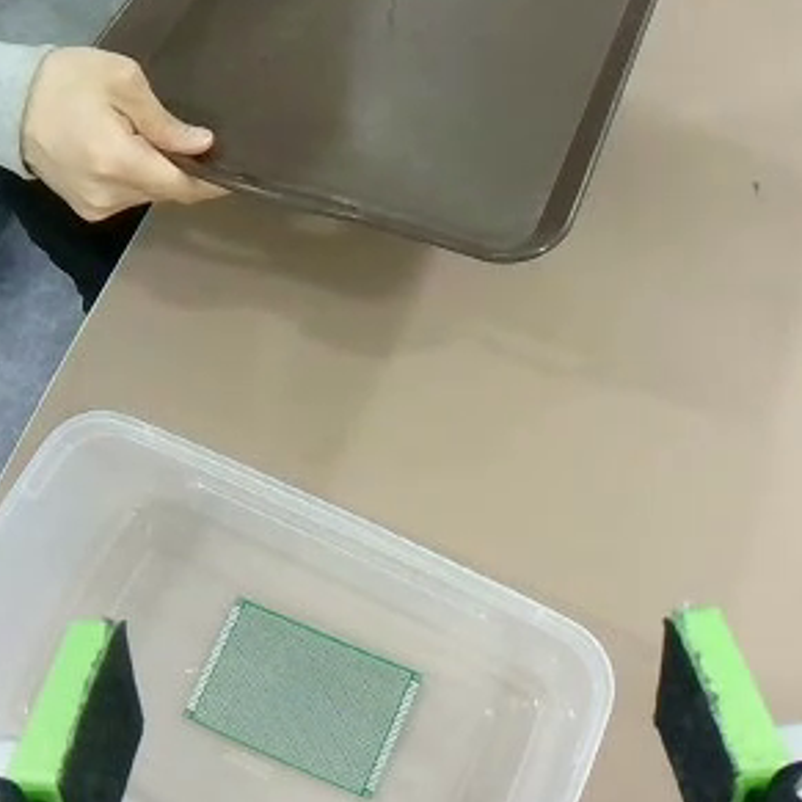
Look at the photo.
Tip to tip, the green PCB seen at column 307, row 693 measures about 12 centimetres.
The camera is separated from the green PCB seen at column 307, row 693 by 55 centimetres.
